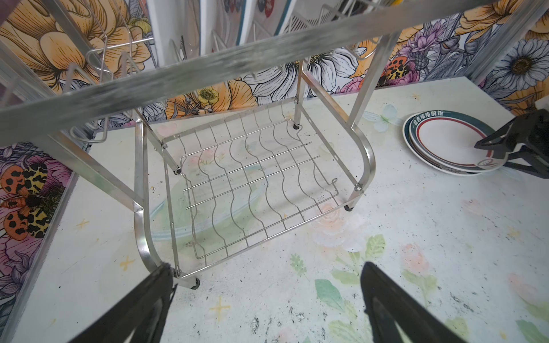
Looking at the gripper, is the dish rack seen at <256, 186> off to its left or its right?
To bring the tool in line with the dish rack seen at <256, 186>, nudge it left.

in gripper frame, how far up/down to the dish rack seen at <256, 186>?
For the arm to point straight at the dish rack seen at <256, 186>, its up/down shift in the gripper's frame is 137 millimetres down.

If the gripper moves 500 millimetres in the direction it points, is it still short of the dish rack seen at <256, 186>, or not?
No

